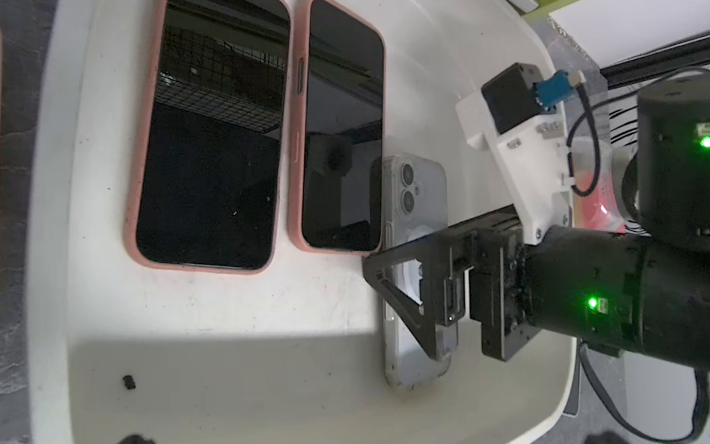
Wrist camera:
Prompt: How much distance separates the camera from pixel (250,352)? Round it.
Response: approx. 10 inches

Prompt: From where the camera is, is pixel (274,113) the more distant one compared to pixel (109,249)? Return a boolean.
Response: true

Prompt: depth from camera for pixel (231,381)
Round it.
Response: approx. 9 inches

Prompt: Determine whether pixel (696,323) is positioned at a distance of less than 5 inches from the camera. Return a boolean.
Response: false

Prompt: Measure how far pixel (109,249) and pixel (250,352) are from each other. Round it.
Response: approx. 3 inches

